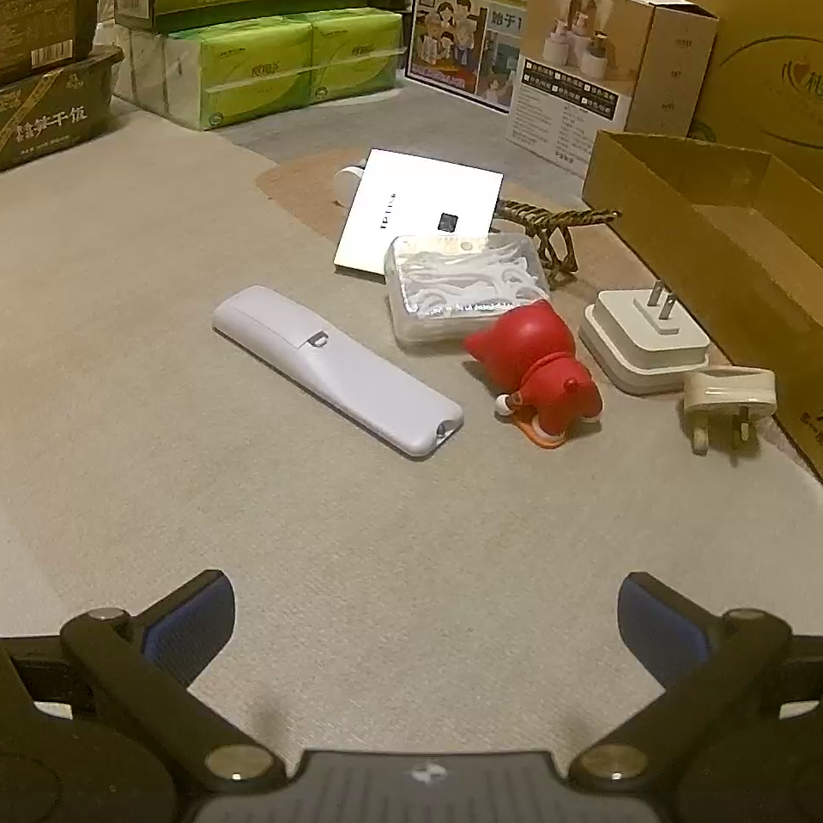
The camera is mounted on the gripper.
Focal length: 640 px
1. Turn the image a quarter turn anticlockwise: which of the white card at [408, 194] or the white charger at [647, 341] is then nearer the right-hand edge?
The white charger.
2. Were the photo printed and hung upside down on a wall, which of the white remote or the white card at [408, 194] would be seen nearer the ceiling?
The white remote.
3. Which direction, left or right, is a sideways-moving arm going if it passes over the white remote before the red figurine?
Right.
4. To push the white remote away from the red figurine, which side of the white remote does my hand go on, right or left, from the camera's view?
Right.
